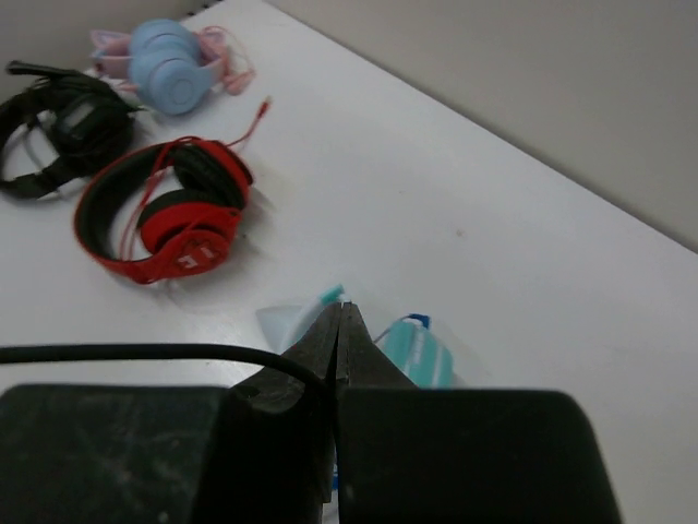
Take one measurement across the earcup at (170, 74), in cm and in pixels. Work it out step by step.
Real size ≈ 7.6 cm
Opposite edges: (146, 102), (187, 55)
Apparent size = √((187 − 146)² + (102 − 55)²) = 62 px
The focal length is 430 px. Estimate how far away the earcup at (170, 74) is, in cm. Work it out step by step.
Distance from the camera = focal length × real size ÷ apparent size = 430 × 7.6 ÷ 62 = 52.7 cm
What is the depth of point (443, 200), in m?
0.475
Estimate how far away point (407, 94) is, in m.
0.566
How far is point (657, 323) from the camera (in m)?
0.392
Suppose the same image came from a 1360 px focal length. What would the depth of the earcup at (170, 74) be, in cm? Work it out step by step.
Distance from the camera = focal length × real size ÷ apparent size = 1360 × 7.6 ÷ 62 = 166.7 cm
